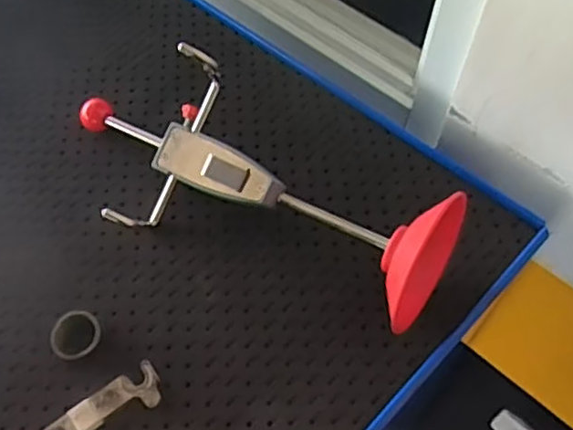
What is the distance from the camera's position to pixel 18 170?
0.606 metres

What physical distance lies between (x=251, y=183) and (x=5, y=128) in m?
0.268

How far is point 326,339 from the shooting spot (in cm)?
52.7

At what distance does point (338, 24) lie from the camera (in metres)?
0.794

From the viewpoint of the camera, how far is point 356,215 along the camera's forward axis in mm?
594

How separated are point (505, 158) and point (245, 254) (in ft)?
0.866

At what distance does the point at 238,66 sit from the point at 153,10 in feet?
0.428

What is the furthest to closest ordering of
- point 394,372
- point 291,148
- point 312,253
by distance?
point 291,148 > point 312,253 > point 394,372

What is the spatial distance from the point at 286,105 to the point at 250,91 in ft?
0.137

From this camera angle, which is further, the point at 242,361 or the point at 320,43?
the point at 320,43

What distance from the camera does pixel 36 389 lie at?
49.6 cm

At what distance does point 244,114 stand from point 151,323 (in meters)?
0.239

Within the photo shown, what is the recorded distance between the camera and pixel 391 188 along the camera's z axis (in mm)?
609

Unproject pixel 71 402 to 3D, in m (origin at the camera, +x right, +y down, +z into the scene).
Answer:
(-0.167, 0.145, 0.492)

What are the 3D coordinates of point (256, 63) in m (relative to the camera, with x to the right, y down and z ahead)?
(-0.032, -0.159, 0.695)

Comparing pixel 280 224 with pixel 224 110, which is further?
pixel 224 110

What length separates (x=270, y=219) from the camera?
59.1 cm

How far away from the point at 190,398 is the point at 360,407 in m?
0.130

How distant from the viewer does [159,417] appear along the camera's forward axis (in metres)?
0.485

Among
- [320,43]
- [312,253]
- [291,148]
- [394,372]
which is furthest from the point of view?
[320,43]

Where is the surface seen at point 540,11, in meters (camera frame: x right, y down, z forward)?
(0.194, -0.156, 0.528)

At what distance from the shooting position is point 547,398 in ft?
2.728

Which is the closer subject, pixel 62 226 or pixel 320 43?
pixel 62 226
